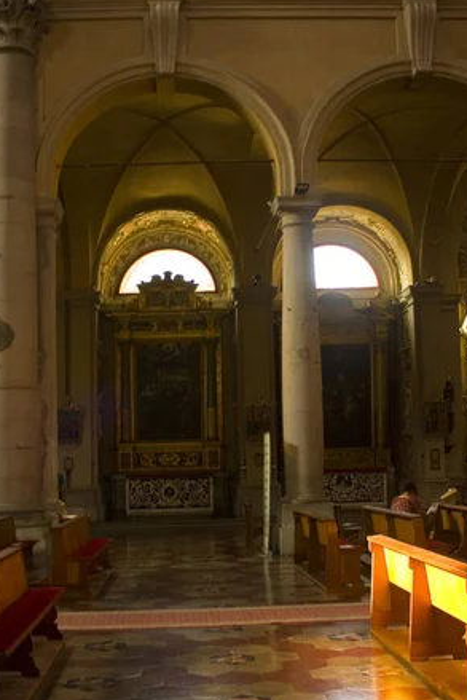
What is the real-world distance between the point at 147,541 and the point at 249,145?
7715 millimetres

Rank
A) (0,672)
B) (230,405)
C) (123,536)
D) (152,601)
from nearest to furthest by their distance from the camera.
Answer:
(0,672)
(152,601)
(123,536)
(230,405)

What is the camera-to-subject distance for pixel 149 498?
21045mm

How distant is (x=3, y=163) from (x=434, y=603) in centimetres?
874

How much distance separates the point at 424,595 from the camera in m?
6.68

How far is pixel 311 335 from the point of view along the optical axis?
535 inches

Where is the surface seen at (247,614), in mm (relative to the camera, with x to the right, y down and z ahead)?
(132, 2435, 9180)

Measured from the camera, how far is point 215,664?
719 cm

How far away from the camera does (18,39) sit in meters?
13.2

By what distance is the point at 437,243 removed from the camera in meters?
19.8

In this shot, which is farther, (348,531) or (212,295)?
(212,295)

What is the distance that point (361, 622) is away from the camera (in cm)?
864

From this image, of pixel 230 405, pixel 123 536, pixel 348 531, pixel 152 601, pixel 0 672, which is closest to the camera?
pixel 0 672

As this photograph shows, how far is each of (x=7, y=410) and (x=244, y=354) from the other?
813cm

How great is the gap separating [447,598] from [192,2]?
1013 cm

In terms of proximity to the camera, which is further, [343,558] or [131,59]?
[131,59]

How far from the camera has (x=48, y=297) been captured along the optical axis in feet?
43.4

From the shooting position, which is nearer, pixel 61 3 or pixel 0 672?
pixel 0 672

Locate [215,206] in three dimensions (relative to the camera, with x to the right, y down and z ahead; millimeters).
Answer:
(-370, -3030, 20900)

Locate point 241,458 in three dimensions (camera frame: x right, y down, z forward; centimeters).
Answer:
(16, 216, 1981)

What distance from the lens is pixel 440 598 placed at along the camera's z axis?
630cm

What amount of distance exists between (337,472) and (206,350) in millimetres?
3864

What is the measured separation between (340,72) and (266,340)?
7.37 metres
